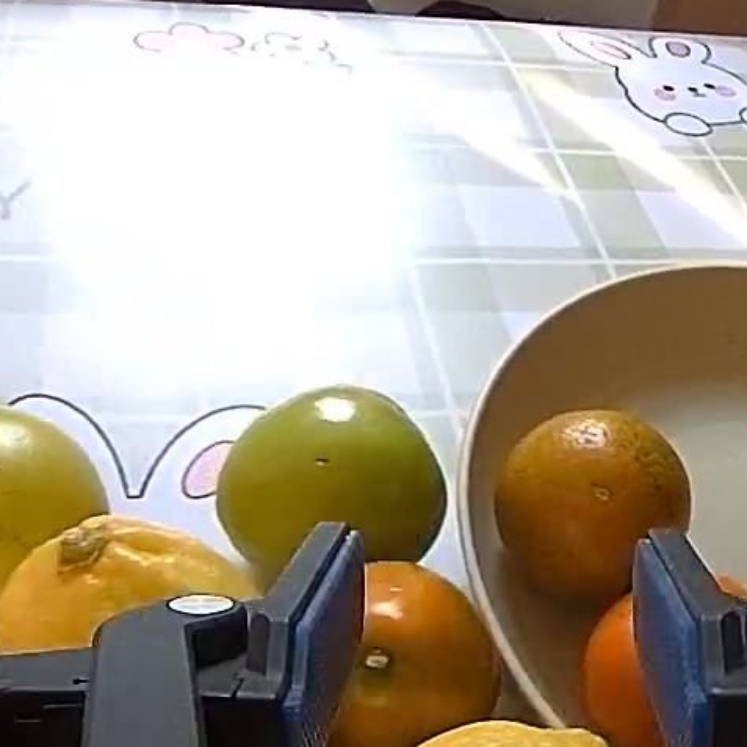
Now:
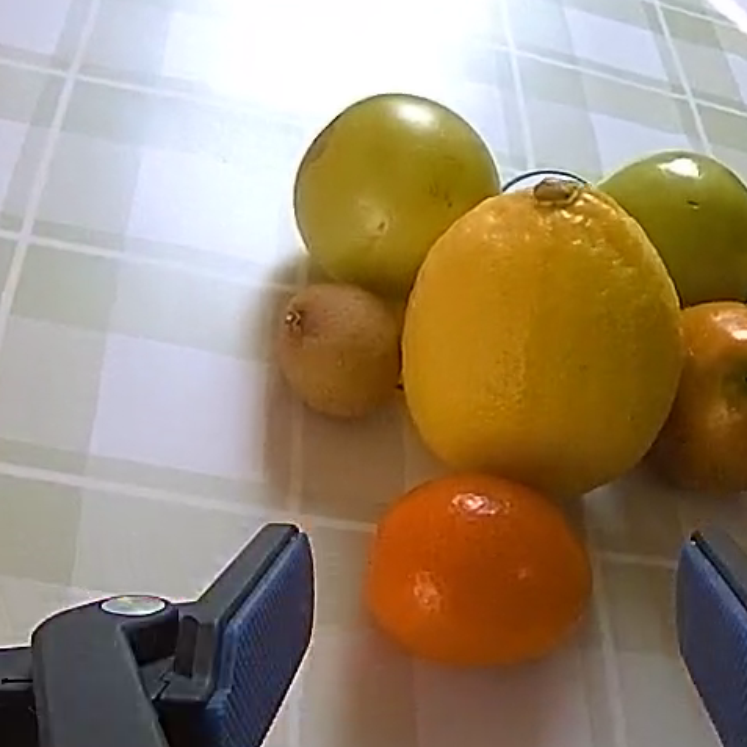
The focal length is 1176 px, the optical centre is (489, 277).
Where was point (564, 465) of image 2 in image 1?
out of view
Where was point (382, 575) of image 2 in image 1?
out of view
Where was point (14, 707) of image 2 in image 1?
on the gripper
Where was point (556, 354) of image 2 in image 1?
hidden
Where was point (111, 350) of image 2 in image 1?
out of view
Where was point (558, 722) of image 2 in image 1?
out of view
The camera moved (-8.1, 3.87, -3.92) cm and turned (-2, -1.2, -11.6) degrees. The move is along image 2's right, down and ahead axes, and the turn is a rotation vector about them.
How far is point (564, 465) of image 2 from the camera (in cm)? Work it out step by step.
Match in image 1: out of view, so can't triangulate
Depth ≈ 21.9 cm
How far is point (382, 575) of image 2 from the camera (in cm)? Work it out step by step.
Match in image 1: out of view, so can't triangulate
Depth ≈ 20.2 cm
